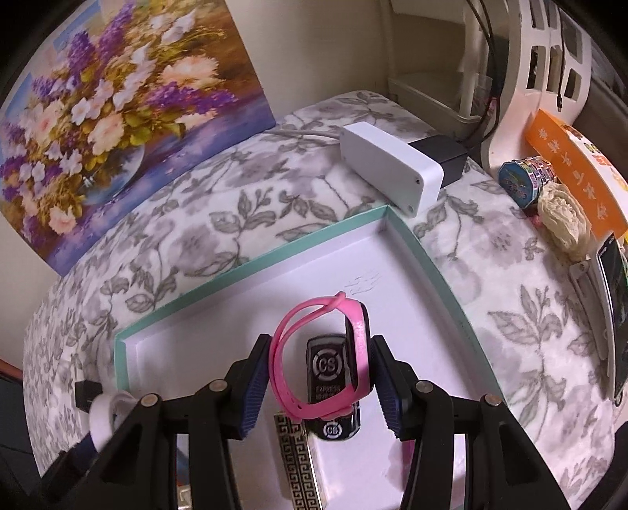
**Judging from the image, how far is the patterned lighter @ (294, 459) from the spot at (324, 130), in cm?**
35.9 centimetres

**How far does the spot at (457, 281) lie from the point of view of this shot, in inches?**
6.7 inches

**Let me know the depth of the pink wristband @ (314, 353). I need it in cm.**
14.0 centimetres

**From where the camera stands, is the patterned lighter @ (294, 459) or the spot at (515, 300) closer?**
the patterned lighter @ (294, 459)

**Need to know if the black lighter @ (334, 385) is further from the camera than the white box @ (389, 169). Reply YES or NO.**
NO

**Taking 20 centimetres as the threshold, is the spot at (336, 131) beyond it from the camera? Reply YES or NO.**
YES

